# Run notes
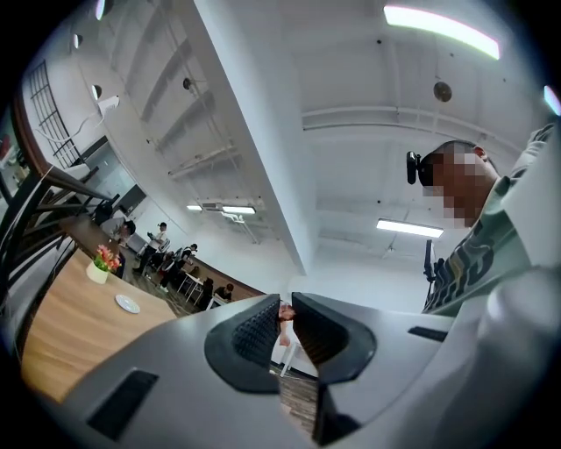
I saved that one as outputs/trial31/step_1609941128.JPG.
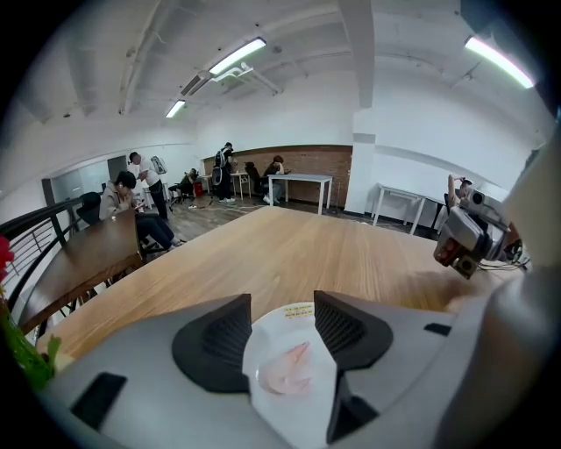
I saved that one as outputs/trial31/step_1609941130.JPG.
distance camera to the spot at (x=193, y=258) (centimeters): 24
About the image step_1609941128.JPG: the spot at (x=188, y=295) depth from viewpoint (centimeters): 373
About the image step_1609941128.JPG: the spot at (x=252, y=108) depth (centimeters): 87
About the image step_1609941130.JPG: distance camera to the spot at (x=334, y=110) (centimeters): 203
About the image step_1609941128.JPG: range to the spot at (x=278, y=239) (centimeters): 419
